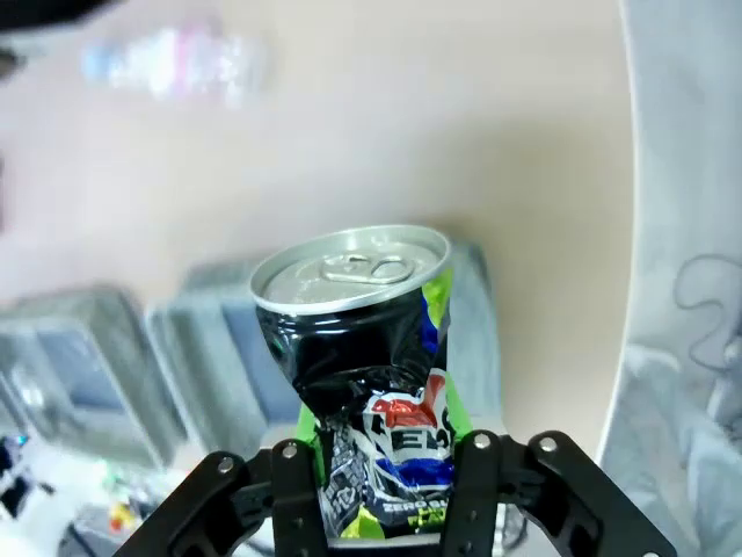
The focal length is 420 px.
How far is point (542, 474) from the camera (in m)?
0.100
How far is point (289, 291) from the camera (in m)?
0.120
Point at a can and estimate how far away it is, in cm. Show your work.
Pixel: (351, 302)
Endpoints: (269, 349), (450, 286)
Apparent size = sqrt((450 - 269)**2 + (349 - 286)**2) = 192 px
True size ~ 5.4 cm
Depth = focal length * true size / apparent size = 420 * 5.4 / 192 = 11.8 cm
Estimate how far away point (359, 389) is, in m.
0.115
